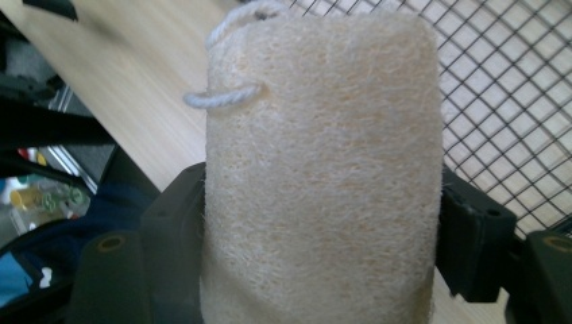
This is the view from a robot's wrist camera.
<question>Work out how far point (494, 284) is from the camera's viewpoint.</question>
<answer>The camera is separated from point (494, 284) by 0.070 metres.</answer>
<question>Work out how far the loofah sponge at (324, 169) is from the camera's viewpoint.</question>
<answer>The camera is separated from the loofah sponge at (324, 169) by 0.062 metres.</answer>
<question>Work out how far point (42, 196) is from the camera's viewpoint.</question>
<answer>The camera is separated from point (42, 196) by 1.408 metres.</answer>
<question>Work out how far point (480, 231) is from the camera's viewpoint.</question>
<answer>The camera is separated from point (480, 231) by 0.066 metres.</answer>
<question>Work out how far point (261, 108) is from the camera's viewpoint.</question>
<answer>The camera is separated from point (261, 108) by 0.062 metres.</answer>
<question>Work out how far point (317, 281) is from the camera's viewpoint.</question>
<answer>The camera is separated from point (317, 281) by 0.066 metres.</answer>
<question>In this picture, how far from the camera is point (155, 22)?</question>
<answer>The estimated depth of point (155, 22) from the camera is 0.277 metres.</answer>
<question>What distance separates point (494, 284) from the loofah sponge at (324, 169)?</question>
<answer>From point (494, 284) to the loofah sponge at (324, 169) it is 0.051 metres.</answer>
